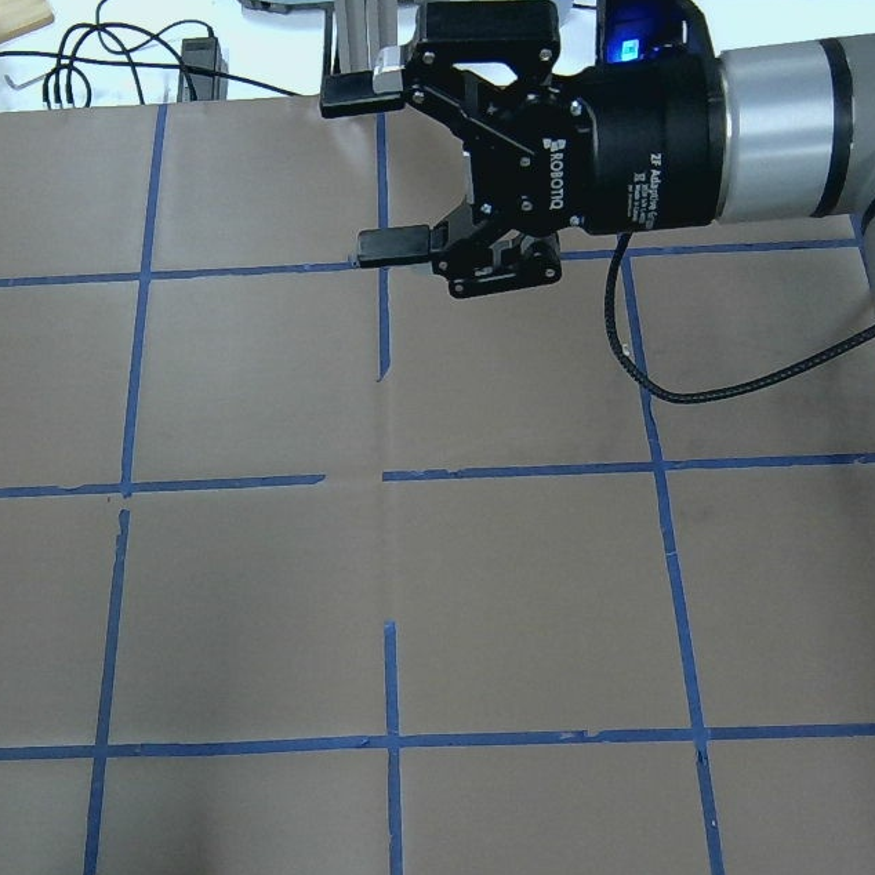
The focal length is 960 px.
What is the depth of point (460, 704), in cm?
79.6
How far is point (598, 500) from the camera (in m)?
0.864
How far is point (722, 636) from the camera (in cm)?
80.4
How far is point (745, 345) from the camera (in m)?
0.916
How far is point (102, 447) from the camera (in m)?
0.915
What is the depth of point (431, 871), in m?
0.742
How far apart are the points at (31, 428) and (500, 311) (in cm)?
47.0
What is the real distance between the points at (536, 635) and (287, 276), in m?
0.443
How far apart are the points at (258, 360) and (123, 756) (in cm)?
38.9
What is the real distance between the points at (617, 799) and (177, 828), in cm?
35.0
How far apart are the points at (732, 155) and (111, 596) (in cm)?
62.8
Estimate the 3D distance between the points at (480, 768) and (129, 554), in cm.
35.9
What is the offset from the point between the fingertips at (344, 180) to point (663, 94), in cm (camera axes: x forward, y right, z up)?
-6.1, 13.7, 1.7
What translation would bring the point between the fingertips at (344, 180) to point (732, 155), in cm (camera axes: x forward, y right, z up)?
-5.8, 16.7, -0.8
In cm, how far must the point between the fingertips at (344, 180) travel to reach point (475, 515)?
44.2
